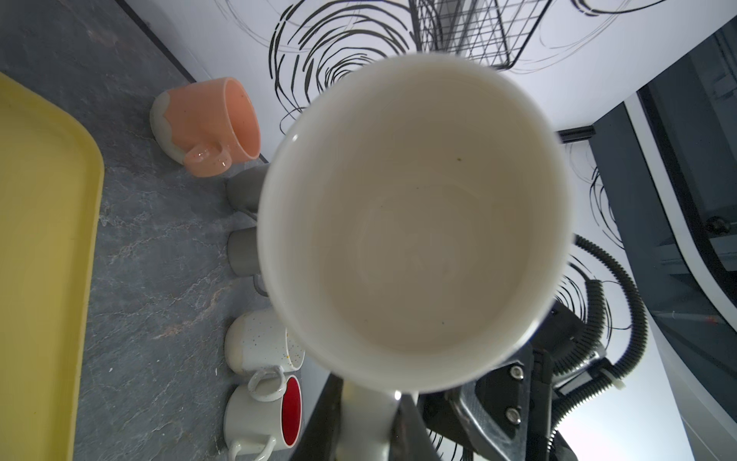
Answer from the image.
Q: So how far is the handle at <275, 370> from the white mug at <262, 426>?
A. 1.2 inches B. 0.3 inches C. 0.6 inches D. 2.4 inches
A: D. 2.4 inches
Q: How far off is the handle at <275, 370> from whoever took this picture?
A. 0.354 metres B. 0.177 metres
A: A. 0.354 metres
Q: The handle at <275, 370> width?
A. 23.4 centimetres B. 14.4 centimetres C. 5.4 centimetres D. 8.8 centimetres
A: C. 5.4 centimetres
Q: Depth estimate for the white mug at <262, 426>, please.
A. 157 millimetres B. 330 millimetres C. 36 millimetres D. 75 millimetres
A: B. 330 millimetres
